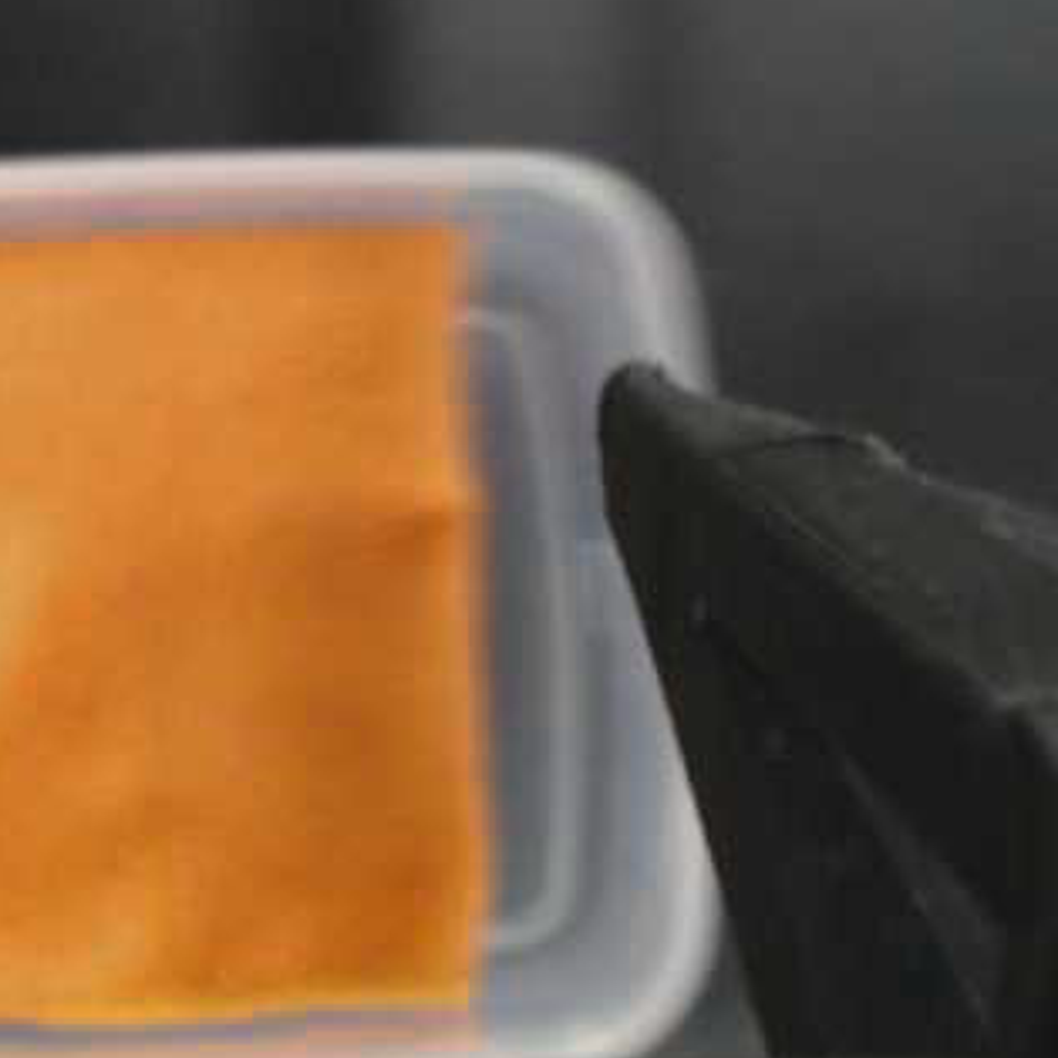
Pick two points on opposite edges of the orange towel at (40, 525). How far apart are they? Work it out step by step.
Real size ≈ 14.2 cm
Endpoints: (30, 242), (60, 1024)
Size in pixels = √((60 − 30)² + (1024 − 242)²) = 783 px
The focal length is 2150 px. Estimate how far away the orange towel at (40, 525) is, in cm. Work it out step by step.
Distance = focal length × real size / size in pixels = 2150 × 14.2 / 783 = 39.0 cm
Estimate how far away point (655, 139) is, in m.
0.42
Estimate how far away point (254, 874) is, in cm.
38.4
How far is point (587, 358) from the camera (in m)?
0.42
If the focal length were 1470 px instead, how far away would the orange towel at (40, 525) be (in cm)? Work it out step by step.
Distance = focal length × real size / size in pixels = 1470 × 14.2 / 783 = 26.7 cm
